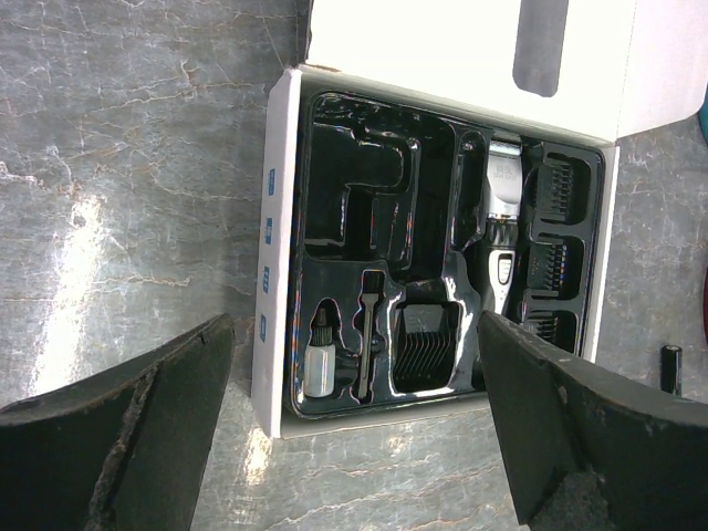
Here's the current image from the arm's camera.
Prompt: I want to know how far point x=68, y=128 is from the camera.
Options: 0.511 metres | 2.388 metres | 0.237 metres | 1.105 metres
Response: 0.237 metres

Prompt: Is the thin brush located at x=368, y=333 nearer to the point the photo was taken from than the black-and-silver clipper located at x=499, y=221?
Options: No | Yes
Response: Yes

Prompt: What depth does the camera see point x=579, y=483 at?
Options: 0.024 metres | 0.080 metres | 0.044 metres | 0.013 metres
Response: 0.080 metres

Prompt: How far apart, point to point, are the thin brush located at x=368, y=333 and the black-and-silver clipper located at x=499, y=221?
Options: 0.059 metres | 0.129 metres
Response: 0.129 metres

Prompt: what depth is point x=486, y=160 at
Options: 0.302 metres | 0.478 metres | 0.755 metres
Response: 0.302 metres

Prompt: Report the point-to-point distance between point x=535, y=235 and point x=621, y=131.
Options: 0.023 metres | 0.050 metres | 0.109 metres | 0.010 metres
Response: 0.109 metres

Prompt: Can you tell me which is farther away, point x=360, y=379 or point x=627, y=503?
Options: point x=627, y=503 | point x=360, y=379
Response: point x=360, y=379

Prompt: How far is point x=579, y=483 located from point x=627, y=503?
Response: 0.013 metres.

